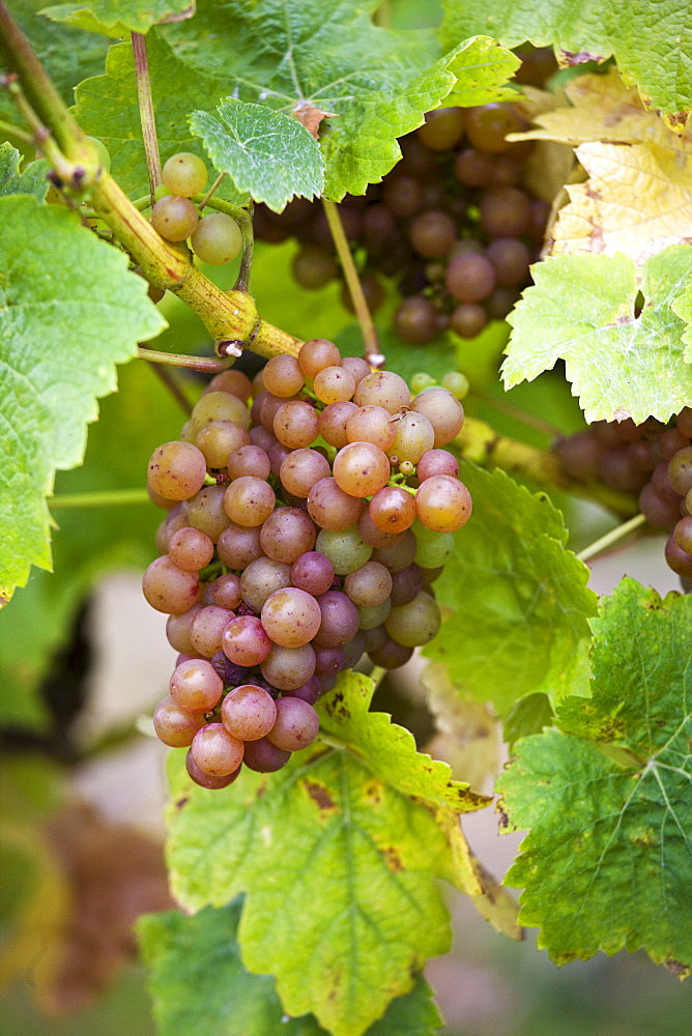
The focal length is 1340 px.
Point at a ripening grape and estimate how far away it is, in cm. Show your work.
Pixel: (296, 550)
Opposite edges: (197, 782), (367, 364)
Span in pixels = √((367 - 197)² + (782 - 364)²) = 451 px
Physical span ≈ 12.1 cm
Depth = focal length × physical span / span in pixels = 1340 × 12.1 / 451 = 36.0 cm
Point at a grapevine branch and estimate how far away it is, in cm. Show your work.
Pixel: (534, 466)
Opposite edges: (459, 433), (635, 510)
Span in pixels = √((635 - 459)² + (510 - 433)²) = 192 px
Physical span ≈ 6.4 cm
Depth = focal length × physical span / span in pixels = 1340 × 6.4 / 192 = 44.7 cm
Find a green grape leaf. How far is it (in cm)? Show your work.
Pixel: (513, 598)
Opposite edges: (502, 471), (507, 712)
Span in pixels = √((507 - 502)² + (712 - 471)²) = 241 px
Physical span ≈ 7.5 cm
Depth = focal length × physical span / span in pixels = 1340 × 7.5 / 241 = 41.7 cm
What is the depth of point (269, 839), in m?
0.43
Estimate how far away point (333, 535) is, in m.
0.36
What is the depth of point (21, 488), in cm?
34.4
